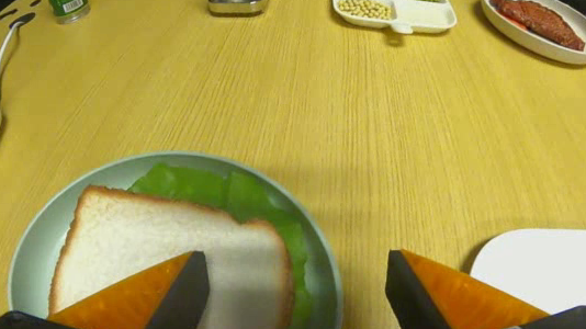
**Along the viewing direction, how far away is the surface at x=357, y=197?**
0.246 metres

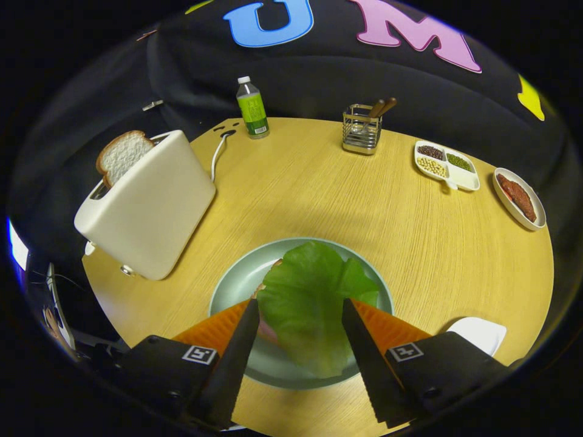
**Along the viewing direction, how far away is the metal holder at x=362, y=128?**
0.343 metres

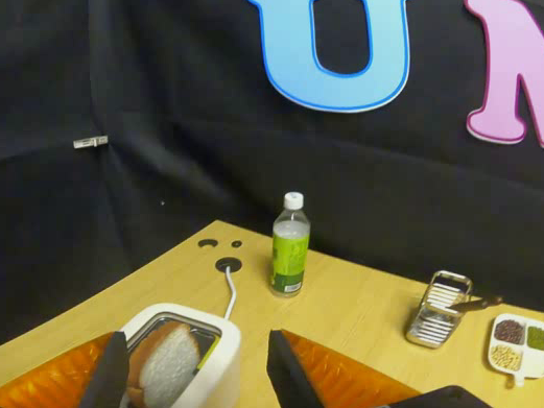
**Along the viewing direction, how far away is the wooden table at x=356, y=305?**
0.570 metres

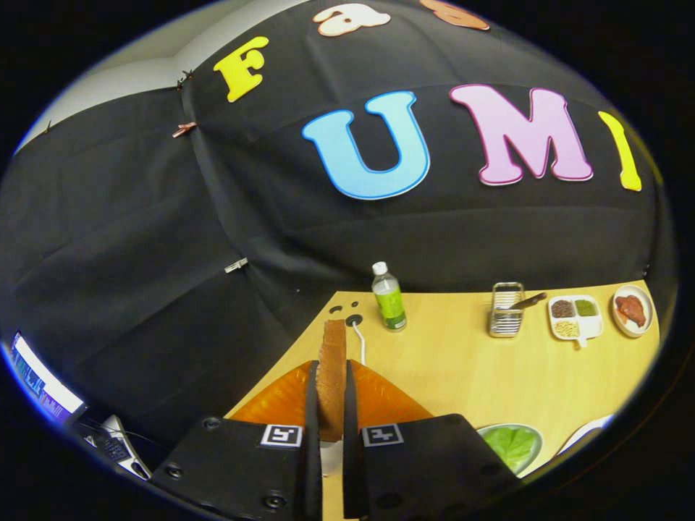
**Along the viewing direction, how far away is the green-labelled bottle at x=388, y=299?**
0.532 metres

